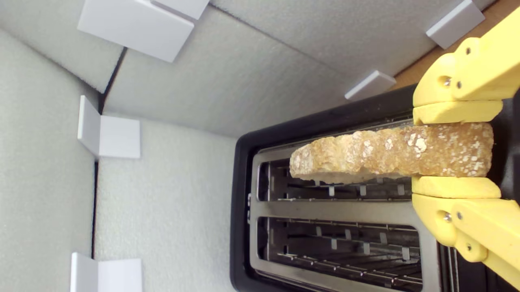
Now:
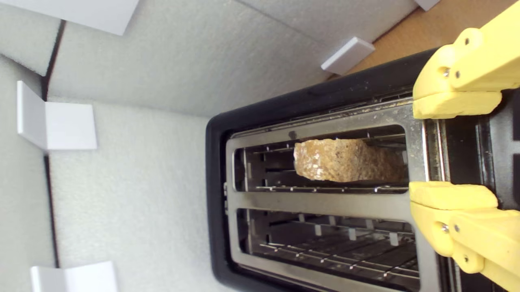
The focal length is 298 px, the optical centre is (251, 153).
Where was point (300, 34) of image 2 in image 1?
[325, 67]
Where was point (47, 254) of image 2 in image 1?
[85, 245]
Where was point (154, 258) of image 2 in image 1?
[179, 261]
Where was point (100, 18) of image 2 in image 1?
[155, 47]
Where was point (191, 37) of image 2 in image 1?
[228, 66]
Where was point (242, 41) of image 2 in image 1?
[272, 71]
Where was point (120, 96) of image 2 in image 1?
[163, 114]
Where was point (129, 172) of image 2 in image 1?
[164, 181]
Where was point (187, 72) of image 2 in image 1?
[222, 96]
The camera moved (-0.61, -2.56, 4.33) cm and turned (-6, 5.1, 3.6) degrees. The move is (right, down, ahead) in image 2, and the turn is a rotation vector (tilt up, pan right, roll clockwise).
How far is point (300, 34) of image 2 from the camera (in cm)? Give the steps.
In image 1: (325, 67)
Lens distortion: small
Corrected for the turn = (325, 67) rotated by (6, -5.1, -3.6) degrees = (293, 30)
Disparity in x = 293 - 300 = -7 px, too small to triangulate
Depth: about 50.8 cm
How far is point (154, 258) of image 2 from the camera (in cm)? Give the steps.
In image 1: (179, 261)
Lens distortion: small
Corrected for the turn = (179, 261) rotated by (6, -5.1, -3.6) degrees = (159, 234)
Disparity in y = 234 - 258 = -24 px
Pixels from centre = 234 - 153 = 81 px
Depth = (focal length * move down - pixels from centre * move ahead) / disparity = (298 * (-2.56) - 81 * 4.33) / (-24) = (-762.88 - 350.73) / (-24) = -1113.61 / (-24) = 46.4 cm
